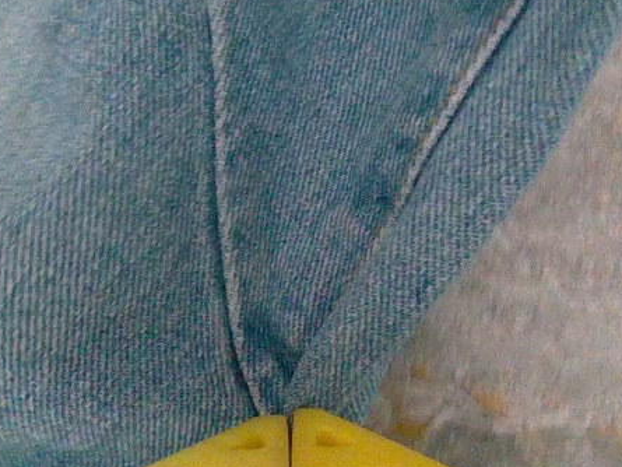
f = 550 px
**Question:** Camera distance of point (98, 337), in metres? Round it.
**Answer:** It's about 0.09 m away.

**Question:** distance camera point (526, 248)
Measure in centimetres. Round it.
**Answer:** I'd estimate 10 cm.

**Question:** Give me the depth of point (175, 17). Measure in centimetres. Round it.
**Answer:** Approximately 10 cm.

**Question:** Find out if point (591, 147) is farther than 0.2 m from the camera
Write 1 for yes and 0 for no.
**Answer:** 0

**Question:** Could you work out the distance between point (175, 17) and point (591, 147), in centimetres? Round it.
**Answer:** Somewhere around 8 cm.

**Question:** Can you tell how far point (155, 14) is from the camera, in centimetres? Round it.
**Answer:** Somewhere near 10 cm.

